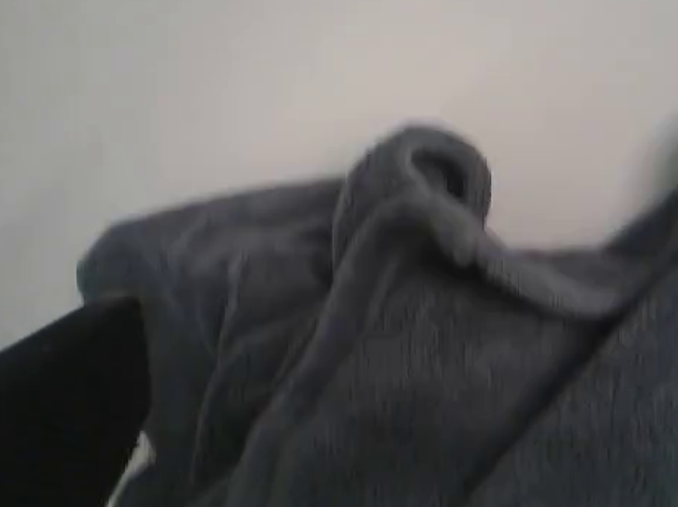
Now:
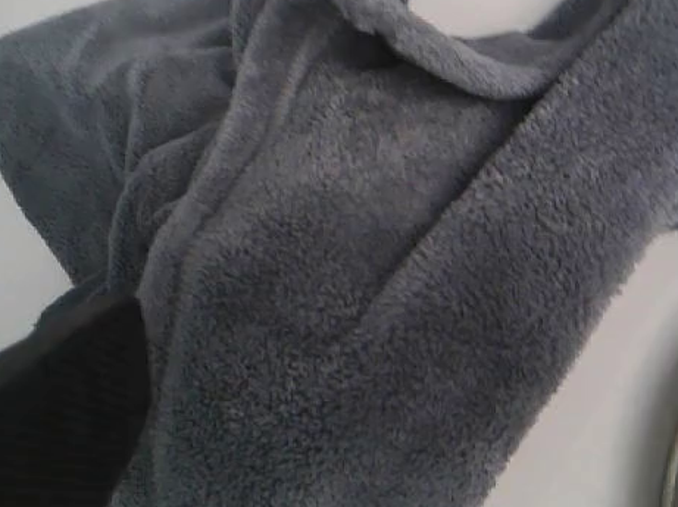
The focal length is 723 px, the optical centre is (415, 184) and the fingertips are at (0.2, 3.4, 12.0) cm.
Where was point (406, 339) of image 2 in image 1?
out of view
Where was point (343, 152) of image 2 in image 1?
[432, 357]
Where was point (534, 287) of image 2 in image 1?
out of view
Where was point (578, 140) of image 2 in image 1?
[659, 367]
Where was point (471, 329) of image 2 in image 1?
out of view
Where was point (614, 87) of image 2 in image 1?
out of view
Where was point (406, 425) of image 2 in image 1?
out of view
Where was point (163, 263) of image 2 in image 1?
[259, 454]
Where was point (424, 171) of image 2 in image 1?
[508, 380]
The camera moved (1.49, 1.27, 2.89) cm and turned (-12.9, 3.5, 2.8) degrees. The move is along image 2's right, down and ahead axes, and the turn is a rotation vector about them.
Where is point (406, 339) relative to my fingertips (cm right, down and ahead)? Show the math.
Match in image 1: out of view, so can't triangulate
Estimated depth ≈ 20.7 cm
Right of the camera = (x - centre x) * depth / focal length = (406 - 415) * 20.7 / 723 = -0.3 cm
Down from the camera = (y - centre y) * depth / focal length = (339 - 184) * 20.7 / 723 = 4.4 cm
From the fingertips = (right, down, depth) - fingertips = (-0.3, 4.4, 20.7) - (0.2, 3.4, 12.0) = (-0.5, 1.0, 8.7) cm
Between the fingers? no
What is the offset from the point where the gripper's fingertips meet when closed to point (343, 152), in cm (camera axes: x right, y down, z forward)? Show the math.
Match in image 1: (432, 357)
Lens distortion: small
Corrected for the turn = (432, 357) rotated by (12.9, -3.5, -2.8) degrees = (392, 191)
Parallax in x = 392 - 343 = 49 px
Pixels from centre = 392 - 415 = -23 px
Depth = (focal length * move right - pixels from centre * move ahead) / parallax = (723 * 1.49 - (-23) * 2.89) / 49 = (1077.27 - (-66.47)) / 49 = 1143.74 / 49 = 23.3 cm
Right of the camera = (x - centre x) * depth / focal length = (343 - 415) * 23.3 / 723 = -2.3 cm
Down from the camera = (y - centre y) * depth / focal length = (152 - 184) * 23.3 / 723 = -1.0 cm
From the fingertips = (right, down, depth) - fingertips = (-2.3, -1.0, 23.3) - (0.2, 3.4, 12.0) = (-2.5, -4.4, 11.3) cm
Between the fingers? no
